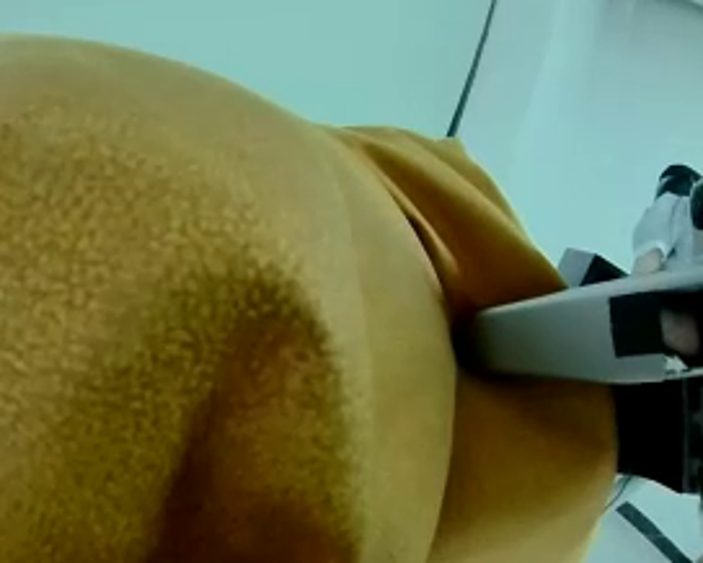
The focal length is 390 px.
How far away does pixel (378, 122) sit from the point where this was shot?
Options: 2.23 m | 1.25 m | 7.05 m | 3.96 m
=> 1.25 m
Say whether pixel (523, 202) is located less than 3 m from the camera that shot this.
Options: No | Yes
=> Yes
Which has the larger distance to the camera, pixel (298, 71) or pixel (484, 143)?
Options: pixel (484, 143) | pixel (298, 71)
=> pixel (484, 143)
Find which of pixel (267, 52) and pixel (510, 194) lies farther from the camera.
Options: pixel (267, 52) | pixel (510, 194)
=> pixel (510, 194)
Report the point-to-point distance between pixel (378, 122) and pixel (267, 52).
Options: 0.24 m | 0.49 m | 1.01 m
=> 0.49 m
